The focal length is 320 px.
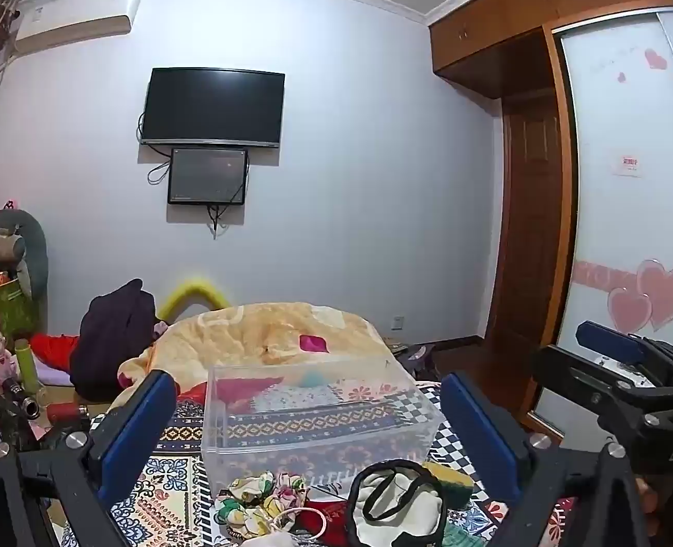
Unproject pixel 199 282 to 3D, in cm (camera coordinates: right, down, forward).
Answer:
(-72.3, 4.5, 157.2)

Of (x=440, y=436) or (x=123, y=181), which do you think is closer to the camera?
(x=440, y=436)

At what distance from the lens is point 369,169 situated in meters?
1.840

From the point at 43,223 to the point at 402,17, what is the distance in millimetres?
2689

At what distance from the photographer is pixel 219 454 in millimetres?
237

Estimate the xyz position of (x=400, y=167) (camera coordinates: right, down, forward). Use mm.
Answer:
(415, -668, 1917)

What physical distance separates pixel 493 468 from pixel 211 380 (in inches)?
13.63

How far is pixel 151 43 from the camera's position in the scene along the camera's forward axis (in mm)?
1208

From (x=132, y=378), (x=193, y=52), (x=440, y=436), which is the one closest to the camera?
(x=440, y=436)

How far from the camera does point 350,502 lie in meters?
0.218

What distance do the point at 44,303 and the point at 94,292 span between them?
14.49 inches

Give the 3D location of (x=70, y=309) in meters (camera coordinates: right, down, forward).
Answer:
(-1.470, 0.194, 1.298)

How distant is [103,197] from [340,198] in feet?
4.350

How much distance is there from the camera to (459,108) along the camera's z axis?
6.679 feet

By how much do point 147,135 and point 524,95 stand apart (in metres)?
2.556

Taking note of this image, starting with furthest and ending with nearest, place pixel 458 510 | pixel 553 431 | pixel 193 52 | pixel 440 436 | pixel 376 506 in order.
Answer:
pixel 193 52 > pixel 553 431 > pixel 440 436 > pixel 458 510 > pixel 376 506

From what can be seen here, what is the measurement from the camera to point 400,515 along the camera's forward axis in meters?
0.215

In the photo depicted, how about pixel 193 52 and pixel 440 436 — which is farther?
pixel 193 52

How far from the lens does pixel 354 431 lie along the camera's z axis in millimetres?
389

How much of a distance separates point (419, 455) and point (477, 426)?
301 millimetres

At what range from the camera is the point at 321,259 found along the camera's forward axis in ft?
6.002

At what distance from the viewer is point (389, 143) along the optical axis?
185.9cm

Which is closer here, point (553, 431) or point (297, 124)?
point (553, 431)
